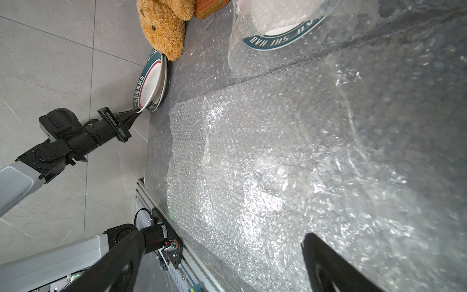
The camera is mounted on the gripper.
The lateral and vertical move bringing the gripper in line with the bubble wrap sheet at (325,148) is 4.4 inches to the right and 0.1 inches up.
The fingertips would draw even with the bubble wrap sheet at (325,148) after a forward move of 4.2 inches.
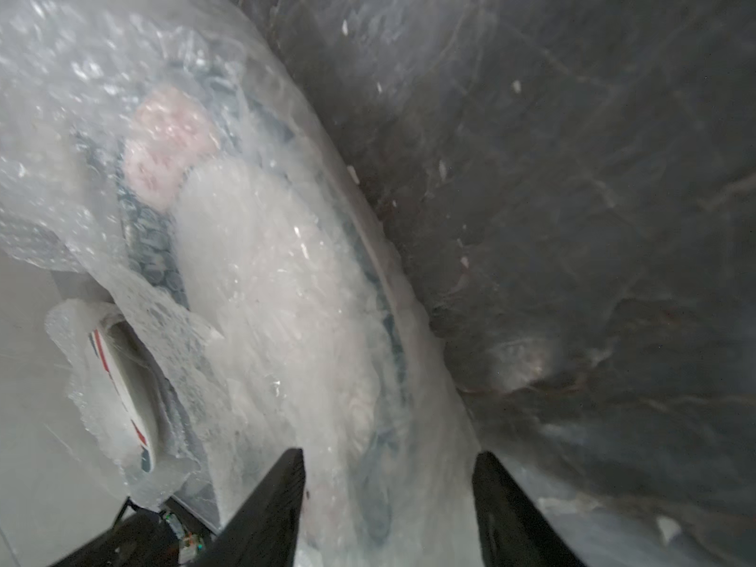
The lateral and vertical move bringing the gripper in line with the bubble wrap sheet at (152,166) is 3.8 inches to the left and 2.8 inches up.
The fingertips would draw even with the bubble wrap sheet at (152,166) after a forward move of 2.7 inches.
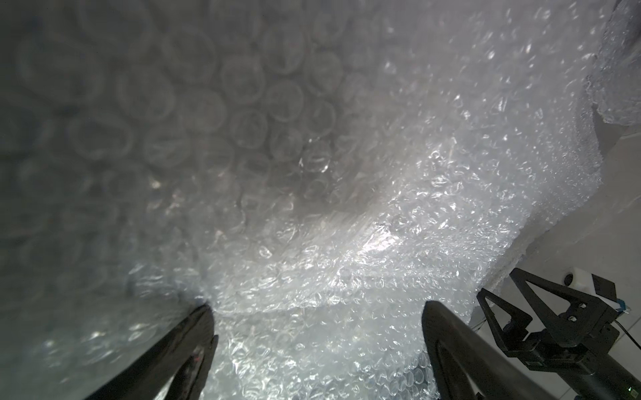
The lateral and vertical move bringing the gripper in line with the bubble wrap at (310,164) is 0.1 inches to the left and 2.4 inches up.
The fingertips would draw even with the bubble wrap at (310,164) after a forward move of 0.7 inches.
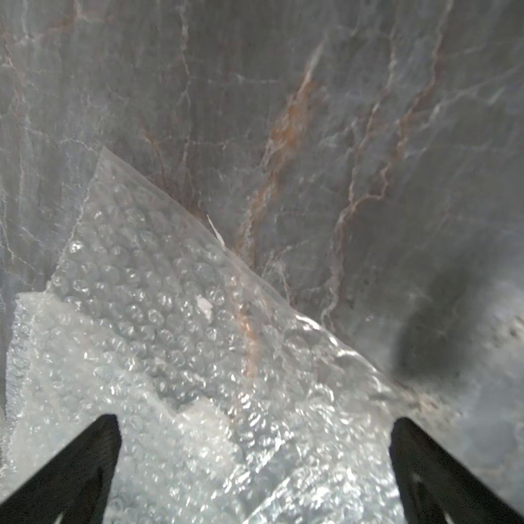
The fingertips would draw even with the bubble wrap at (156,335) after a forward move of 2.2 inches.
